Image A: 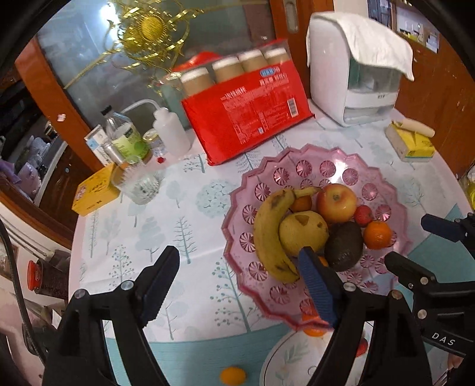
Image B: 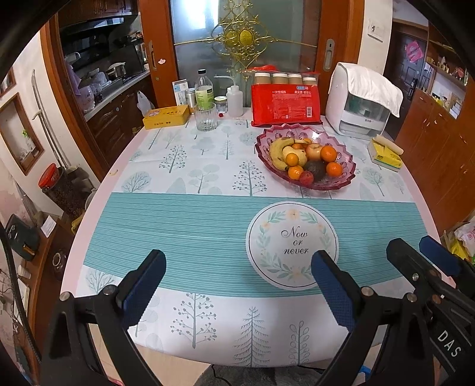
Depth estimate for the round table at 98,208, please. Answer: 41.7 cm.
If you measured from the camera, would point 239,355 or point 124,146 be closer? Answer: Point 239,355.
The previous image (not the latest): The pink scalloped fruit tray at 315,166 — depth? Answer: 28.9 cm.
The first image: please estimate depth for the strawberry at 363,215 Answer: 22.1 cm.
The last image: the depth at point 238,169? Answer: 48.9 cm.
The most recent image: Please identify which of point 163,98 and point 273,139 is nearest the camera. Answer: Point 273,139.
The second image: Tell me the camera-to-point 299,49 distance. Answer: 53.5 cm.
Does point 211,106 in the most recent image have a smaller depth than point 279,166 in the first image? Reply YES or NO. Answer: NO.
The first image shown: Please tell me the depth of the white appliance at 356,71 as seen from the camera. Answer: 24.6 cm.
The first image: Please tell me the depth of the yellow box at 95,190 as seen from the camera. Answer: 38.8 cm.
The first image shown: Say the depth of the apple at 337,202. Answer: 23.0 cm.
